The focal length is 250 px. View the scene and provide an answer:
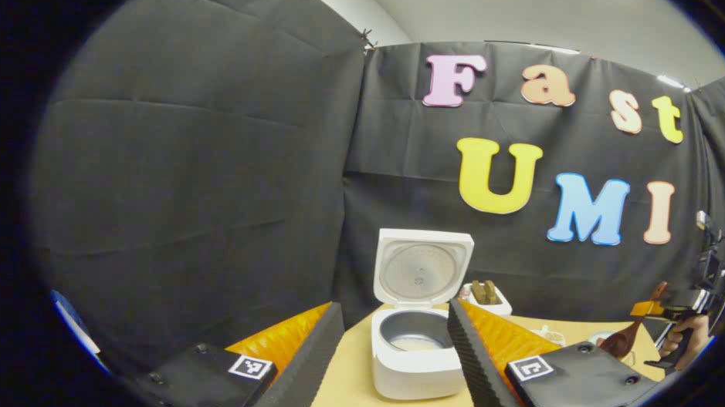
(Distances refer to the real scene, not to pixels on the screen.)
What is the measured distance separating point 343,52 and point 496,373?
1.382 m

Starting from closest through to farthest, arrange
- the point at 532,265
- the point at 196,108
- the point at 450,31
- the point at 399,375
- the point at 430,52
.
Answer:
the point at 399,375 → the point at 196,108 → the point at 532,265 → the point at 430,52 → the point at 450,31

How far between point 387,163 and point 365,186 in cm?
16.4

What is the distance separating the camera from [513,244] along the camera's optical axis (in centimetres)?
86.3

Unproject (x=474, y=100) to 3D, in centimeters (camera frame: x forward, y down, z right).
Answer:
(92.6, -52.6, 48.6)

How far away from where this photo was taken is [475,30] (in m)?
1.991

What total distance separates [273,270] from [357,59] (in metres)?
1.275

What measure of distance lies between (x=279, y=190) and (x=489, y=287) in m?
0.853

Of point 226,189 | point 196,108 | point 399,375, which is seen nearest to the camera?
point 399,375

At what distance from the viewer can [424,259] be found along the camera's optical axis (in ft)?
2.083

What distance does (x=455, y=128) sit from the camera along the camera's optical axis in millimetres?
972

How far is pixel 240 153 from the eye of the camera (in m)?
0.730

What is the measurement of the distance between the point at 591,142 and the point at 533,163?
1.005 ft

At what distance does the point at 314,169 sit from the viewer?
3.465 ft

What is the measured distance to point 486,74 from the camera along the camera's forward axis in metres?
0.891

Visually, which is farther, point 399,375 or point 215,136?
point 215,136

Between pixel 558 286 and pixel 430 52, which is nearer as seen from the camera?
pixel 558 286

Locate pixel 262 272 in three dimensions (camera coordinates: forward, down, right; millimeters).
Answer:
(874, 303, -399)

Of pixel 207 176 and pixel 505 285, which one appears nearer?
pixel 207 176

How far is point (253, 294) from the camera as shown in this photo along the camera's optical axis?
843 mm

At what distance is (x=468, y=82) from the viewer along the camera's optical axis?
3.081 feet

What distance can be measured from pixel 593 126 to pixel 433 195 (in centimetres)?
82.3

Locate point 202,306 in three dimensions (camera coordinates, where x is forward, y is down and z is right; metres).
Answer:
(0.636, 0.391, -0.557)
